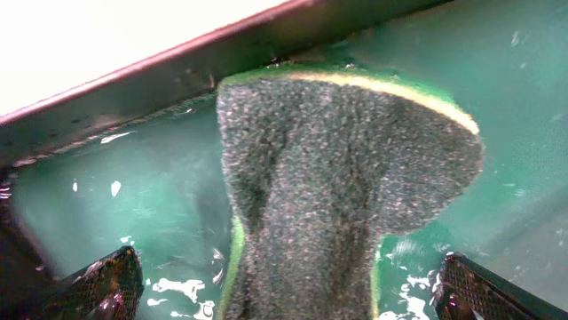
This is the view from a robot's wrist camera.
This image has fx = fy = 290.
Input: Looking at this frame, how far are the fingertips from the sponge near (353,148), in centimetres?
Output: The gap between the jaw tips and the sponge near (353,148) is about 4.6 cm.
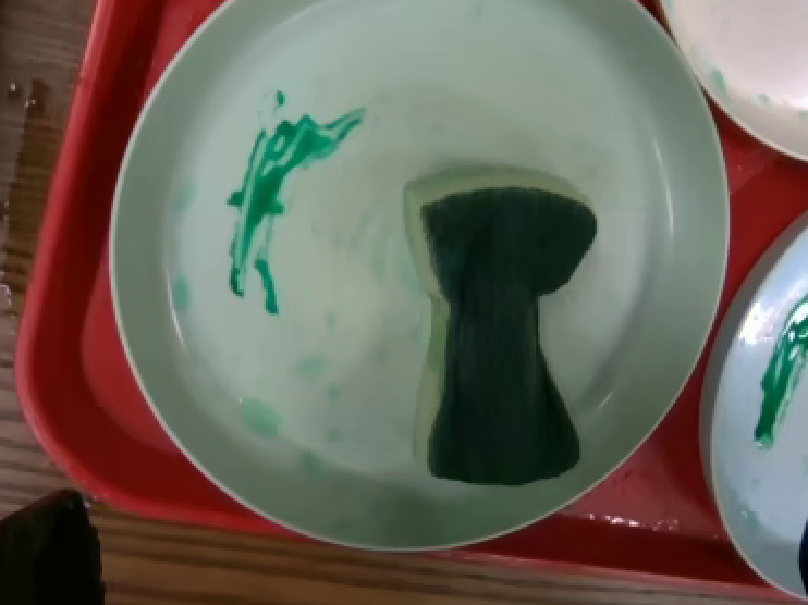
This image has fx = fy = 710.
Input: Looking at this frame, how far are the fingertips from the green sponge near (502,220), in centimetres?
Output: The gap between the jaw tips and the green sponge near (502,220) is about 11.2 cm.
